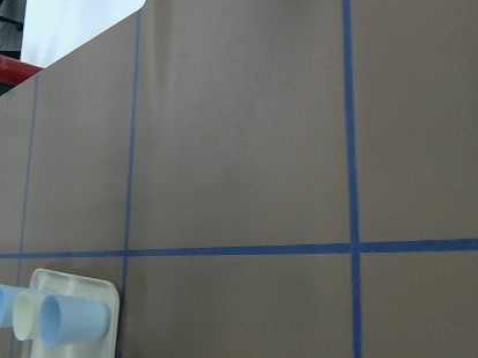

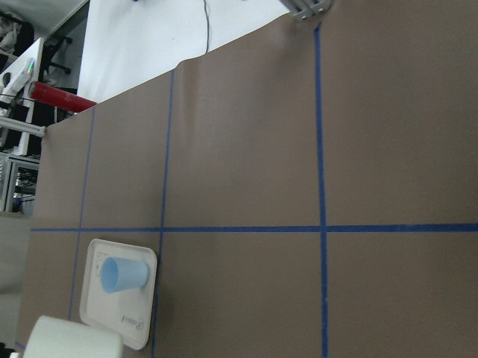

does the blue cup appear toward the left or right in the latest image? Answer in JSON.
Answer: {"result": "left"}
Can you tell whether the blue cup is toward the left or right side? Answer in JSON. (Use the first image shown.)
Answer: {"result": "left"}
